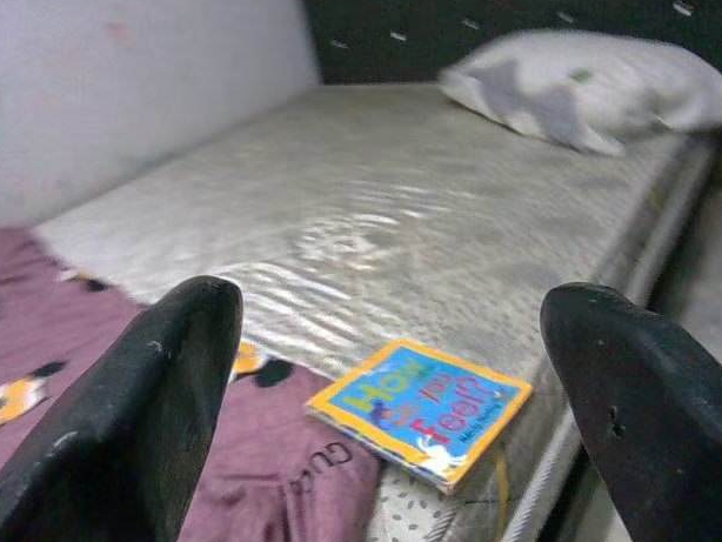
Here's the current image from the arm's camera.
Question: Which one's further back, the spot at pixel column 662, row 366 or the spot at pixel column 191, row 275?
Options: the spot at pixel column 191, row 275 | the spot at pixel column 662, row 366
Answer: the spot at pixel column 191, row 275

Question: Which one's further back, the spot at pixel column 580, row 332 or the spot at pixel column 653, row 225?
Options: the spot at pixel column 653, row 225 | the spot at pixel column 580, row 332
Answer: the spot at pixel column 653, row 225

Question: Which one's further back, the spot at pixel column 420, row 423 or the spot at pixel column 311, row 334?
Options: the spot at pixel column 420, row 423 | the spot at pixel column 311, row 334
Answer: the spot at pixel column 311, row 334

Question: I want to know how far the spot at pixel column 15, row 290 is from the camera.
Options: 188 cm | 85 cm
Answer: 85 cm

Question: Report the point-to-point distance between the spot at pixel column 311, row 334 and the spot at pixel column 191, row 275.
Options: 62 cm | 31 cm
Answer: 31 cm

